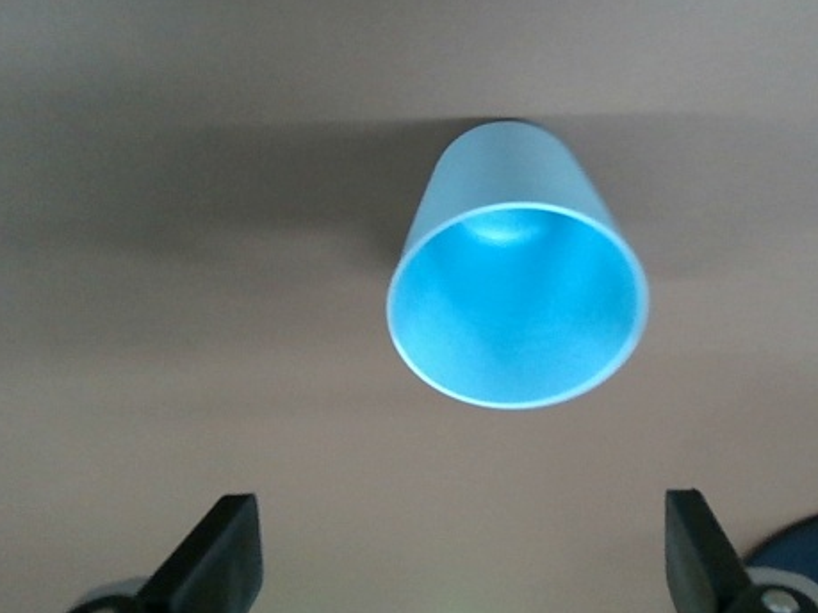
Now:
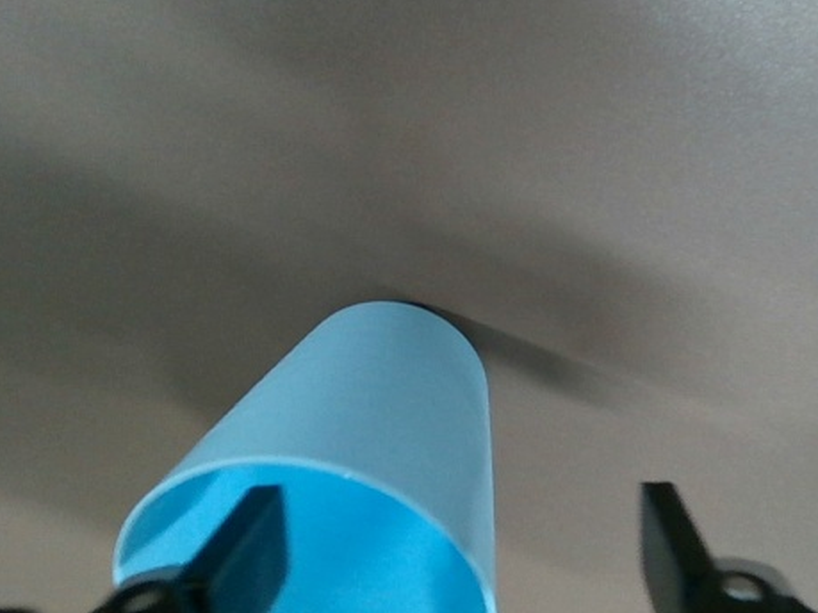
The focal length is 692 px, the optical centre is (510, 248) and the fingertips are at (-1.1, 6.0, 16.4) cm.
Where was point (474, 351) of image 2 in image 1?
[552, 135]
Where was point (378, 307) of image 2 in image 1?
[474, 132]
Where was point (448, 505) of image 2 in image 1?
[584, 205]
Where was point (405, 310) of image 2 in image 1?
[494, 125]
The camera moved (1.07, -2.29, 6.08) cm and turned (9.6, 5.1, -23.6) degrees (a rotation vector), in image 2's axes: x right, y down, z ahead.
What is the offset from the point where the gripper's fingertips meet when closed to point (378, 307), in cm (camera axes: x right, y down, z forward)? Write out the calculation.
Same point in image 1: (474, 132)
Lens distortion: small
With the camera's turn undone = (474, 132) rotated by (-9.6, -5.1, 23.6) degrees = (440, 228)
Shift in y = 228 - 307 = -79 px
Pixels from centre = 228 - 248 = -20 px
Depth = (focal length * move down - pixels from centre * move ahead) / shift = (692 * (-2.29) - (-20) * 6.08) / (-79) = (-1584.68 - (-121.6)) / (-79) = -1463.08 / (-79) = 18.5 cm
Right of the camera = (x - centre x) * depth / focal length = (378 - 510) * 18.5 / 692 = -3.5 cm
Down from the camera = (y - centre y) * depth / focal length = (307 - 248) * 18.5 / 692 = 1.6 cm
Offset = (right, down, depth) - fingertips = (-3.5, 1.6, 18.5) - (-1.1, 6.0, 16.4) = (-2.4, -4.4, 2.1) cm
Between the fingers? no
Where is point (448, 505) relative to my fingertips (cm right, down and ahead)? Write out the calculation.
Same point in image 1: (584, 205)
Lens distortion: small
With the camera's turn undone = (584, 205) rotated by (-9.6, -5.1, 23.6) degrees = (511, 339)
Shift in y = 339 - 505 = -166 px
Pixels from centre = 339 - 248 = 91 px
Depth = (focal length * move down - pixels from centre * move ahead) / shift = (692 * (-2.29) - 91 * 6.08) / (-166) = (-1584.68 - 553.28) / (-166) = -2137.96 / (-166) = 12.9 cm
Right of the camera = (x - centre x) * depth / focal length = (448 - 510) * 12.9 / 692 = -1.2 cm
Down from the camera = (y - centre y) * depth / focal length = (505 - 248) * 12.9 / 692 = 4.8 cm
Offset = (right, down, depth) - fingertips = (-1.2, 4.8, 12.9) - (-1.1, 6.0, 16.4) = (-0.1, -1.2, -3.5) cm
Between the fingers? maybe
